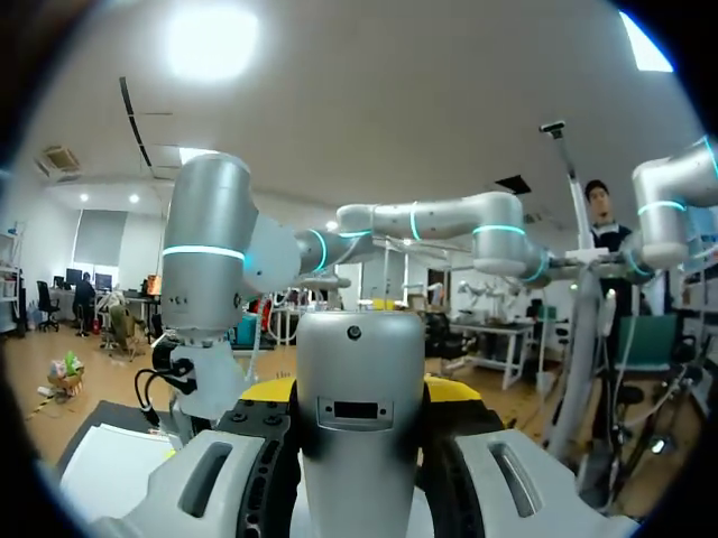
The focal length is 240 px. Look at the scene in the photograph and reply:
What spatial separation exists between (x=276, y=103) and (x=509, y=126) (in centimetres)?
210.8

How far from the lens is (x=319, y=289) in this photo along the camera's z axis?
191.1 centimetres

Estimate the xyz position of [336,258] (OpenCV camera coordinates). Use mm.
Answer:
(-68, -46, 560)

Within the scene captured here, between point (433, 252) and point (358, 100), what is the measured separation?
152.06 inches

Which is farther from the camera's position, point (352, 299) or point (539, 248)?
point (352, 299)

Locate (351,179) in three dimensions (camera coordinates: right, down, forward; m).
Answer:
(-0.182, -1.356, 3.097)

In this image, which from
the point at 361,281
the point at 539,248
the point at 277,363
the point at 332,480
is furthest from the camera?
the point at 361,281

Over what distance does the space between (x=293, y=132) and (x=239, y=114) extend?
60.6 centimetres

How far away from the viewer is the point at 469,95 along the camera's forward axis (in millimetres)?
1340

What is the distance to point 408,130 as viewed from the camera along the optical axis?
6.399 ft

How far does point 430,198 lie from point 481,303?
5.952 ft

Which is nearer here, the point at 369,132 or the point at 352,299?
the point at 369,132

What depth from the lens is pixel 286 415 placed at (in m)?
0.070

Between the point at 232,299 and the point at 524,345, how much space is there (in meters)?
3.352

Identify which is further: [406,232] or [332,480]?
[406,232]

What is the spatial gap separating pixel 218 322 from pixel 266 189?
3.739m

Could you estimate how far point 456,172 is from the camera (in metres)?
2.597

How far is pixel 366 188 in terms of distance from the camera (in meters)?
3.341

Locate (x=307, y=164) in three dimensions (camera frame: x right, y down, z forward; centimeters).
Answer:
(-71.1, -142.0, 267.3)

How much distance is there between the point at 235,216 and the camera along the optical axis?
21.7 centimetres

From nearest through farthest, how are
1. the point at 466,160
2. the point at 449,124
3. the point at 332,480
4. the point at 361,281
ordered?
the point at 332,480 → the point at 449,124 → the point at 466,160 → the point at 361,281

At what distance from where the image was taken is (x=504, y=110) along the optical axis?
1.382 m

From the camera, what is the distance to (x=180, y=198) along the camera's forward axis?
0.592ft
